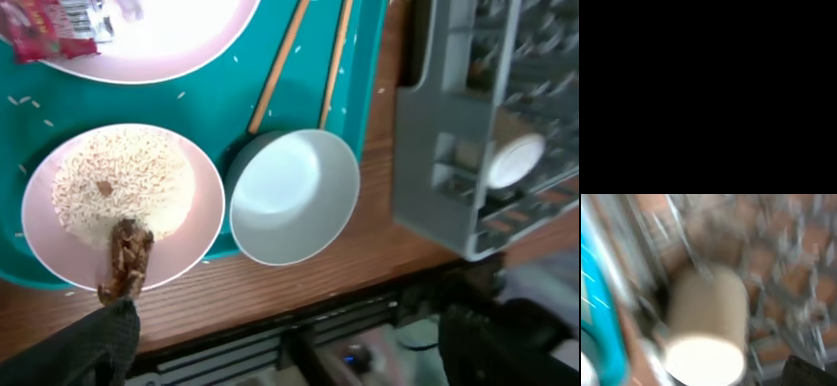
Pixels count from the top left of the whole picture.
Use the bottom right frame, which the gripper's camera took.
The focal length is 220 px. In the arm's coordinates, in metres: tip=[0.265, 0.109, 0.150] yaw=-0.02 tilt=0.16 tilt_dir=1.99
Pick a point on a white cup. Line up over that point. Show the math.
White cup: pixel (708, 334)
Going straight down, the gripper lands at: (687, 301)
Gap right in the image ≈ 0.015 m
Gap up in the image ≈ -0.009 m
Image right, in the arm's axes = (cos(yaw), sin(yaw)) = (cos(-0.02), sin(-0.02)) = (1.000, -0.020)
Image up, in the arm's axes = (-sin(yaw), cos(yaw)) = (0.020, 1.000)
Move = gap right × image right + gap up × image up = 0.015 × (1.000, -0.020) + (-0.009) × (0.020, 1.000) = (0.015, -0.009) m
Target = tip + move = (0.265, 0.109) + (0.015, -0.009) = (0.280, 0.100) m
Distance to move = √(0.015² + (-0.009)²) = 0.017 m
Lined up before moving (within 0.02 m)? 0.017 < 0.02, so yes
